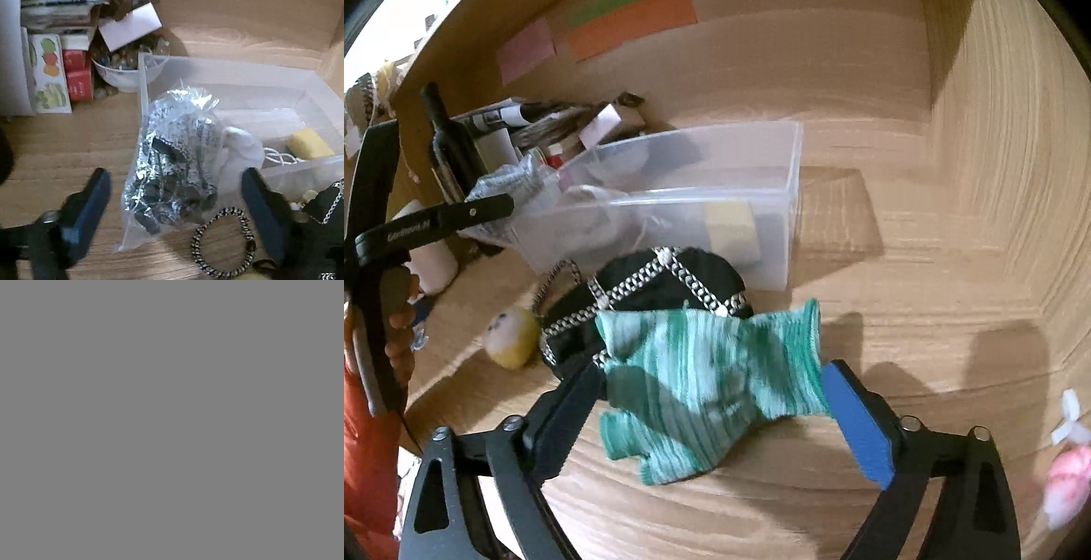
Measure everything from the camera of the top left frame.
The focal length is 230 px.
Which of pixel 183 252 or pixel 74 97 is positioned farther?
pixel 74 97

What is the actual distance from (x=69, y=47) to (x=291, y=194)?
0.27 metres

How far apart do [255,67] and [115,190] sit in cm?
21.3

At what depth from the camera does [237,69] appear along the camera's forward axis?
0.26 m

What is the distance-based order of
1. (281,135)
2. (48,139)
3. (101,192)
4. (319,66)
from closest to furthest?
1. (101,192)
2. (48,139)
3. (281,135)
4. (319,66)

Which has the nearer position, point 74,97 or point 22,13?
point 22,13

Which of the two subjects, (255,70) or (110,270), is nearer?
(110,270)

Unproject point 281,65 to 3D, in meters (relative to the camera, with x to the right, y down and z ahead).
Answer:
(0.229, -0.152, 0.415)

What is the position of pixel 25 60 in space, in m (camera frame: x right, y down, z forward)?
(-0.150, -0.077, 0.186)

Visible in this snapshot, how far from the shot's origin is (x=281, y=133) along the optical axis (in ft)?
0.92

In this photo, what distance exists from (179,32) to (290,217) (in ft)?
1.05

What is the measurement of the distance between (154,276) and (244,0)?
0.39 meters

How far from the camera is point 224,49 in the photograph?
0.36 meters

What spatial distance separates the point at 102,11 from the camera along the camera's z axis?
0.782ft

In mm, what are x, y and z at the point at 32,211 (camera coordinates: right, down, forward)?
(-126, 68, 169)

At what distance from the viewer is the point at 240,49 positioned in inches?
14.60

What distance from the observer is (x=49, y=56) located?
7.77 inches

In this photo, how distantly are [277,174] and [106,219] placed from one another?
14.1 cm

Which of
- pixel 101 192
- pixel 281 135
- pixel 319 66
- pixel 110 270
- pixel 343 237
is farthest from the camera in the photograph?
pixel 319 66

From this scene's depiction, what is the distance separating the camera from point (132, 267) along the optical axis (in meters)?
0.16

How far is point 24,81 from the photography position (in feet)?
0.67

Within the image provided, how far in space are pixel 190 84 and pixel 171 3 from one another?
13.6cm

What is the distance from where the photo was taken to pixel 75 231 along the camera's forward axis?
0.225ft
